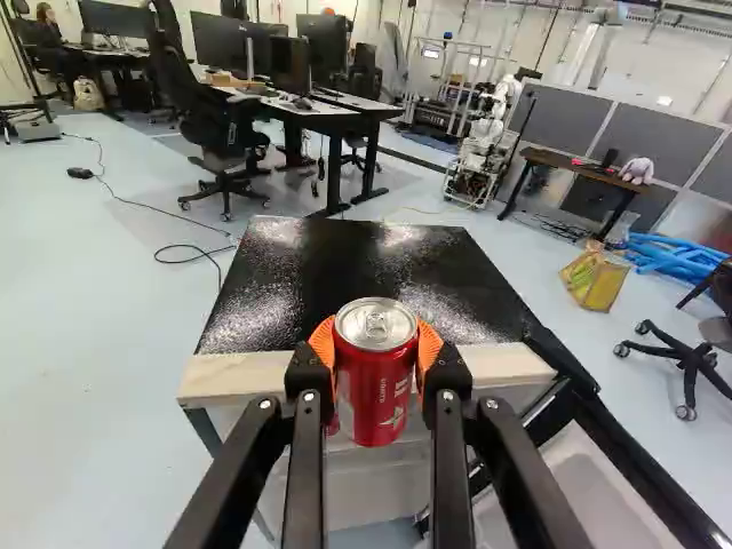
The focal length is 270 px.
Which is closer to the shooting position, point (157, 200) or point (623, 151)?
point (157, 200)

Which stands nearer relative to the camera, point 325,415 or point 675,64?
point 325,415

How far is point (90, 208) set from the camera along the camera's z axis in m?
1.867

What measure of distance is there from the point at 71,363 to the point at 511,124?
3642mm

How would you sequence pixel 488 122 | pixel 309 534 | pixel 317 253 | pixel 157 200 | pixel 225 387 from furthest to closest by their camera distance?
pixel 488 122 > pixel 157 200 > pixel 317 253 > pixel 225 387 > pixel 309 534

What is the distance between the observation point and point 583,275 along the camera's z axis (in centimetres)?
190.7

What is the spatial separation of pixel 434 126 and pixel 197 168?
4.192 m

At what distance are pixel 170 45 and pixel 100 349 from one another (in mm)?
1559

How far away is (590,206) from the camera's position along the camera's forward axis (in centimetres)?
274.4

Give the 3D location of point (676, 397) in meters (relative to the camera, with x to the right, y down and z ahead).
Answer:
(1.574, 0.578, 1.382)

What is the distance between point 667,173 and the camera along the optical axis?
2.389m

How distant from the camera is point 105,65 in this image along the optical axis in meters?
3.350

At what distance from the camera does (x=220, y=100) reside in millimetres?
1578

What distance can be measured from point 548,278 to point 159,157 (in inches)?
150.63

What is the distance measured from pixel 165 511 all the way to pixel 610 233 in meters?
3.621

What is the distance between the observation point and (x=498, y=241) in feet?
7.979

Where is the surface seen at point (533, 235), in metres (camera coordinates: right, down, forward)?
(1.551, -0.516, 2.695)

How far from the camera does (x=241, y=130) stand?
1761 mm

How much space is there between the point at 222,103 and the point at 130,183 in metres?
1.343

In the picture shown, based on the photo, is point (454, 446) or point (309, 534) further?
point (454, 446)

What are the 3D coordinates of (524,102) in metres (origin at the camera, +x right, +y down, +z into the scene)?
(1.428, -1.791, 2.608)

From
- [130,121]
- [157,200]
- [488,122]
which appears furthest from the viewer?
[130,121]

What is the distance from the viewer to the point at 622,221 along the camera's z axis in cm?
255.0
